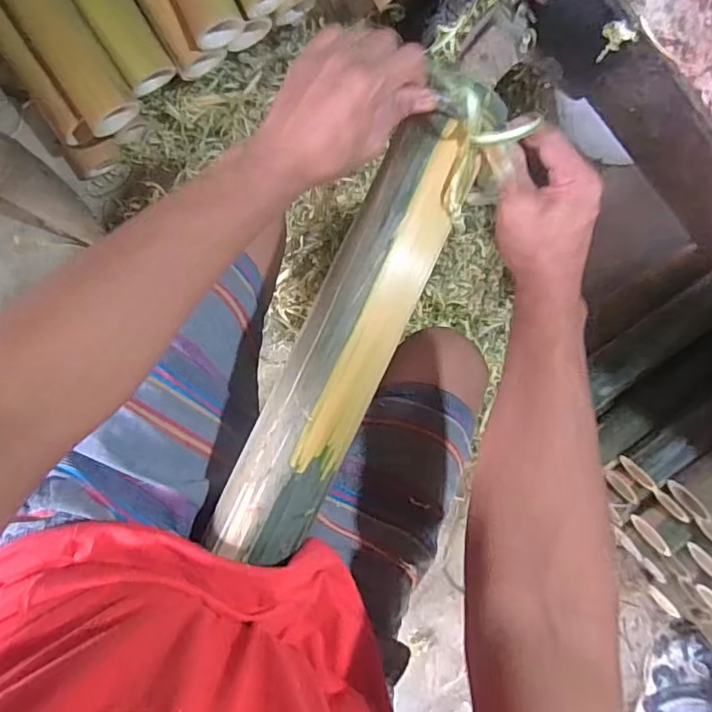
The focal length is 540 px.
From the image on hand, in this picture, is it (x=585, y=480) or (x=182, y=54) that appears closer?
(x=585, y=480)

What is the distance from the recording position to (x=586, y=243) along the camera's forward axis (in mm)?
413

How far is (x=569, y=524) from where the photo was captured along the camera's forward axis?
36.6 centimetres

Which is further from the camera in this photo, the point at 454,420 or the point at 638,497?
the point at 638,497

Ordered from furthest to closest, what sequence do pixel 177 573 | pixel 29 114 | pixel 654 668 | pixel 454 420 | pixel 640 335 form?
pixel 654 668 > pixel 640 335 > pixel 29 114 > pixel 454 420 > pixel 177 573

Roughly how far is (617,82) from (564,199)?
0.182 metres

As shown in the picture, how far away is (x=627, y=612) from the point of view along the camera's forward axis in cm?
119.8

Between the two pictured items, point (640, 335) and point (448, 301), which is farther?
point (640, 335)

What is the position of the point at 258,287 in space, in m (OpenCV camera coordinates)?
(-0.102, -0.072, 0.534)

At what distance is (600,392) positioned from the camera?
3.111 feet

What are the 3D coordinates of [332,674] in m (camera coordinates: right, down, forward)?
(-0.022, 0.232, 0.430)

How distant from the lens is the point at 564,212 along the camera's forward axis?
40.3 centimetres

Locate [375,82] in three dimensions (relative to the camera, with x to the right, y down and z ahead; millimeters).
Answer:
(11, -179, 337)

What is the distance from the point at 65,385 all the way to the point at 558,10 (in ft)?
1.690

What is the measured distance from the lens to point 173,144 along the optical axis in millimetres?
810

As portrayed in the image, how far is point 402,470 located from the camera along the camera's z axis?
561mm

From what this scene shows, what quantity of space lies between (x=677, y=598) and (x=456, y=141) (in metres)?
1.056

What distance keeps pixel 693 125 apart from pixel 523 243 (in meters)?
0.206

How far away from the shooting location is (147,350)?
319 mm

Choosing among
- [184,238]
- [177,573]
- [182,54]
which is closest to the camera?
[184,238]

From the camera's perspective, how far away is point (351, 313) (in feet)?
1.320

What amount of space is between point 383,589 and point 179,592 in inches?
7.79

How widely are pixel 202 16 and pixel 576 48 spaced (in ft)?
1.470
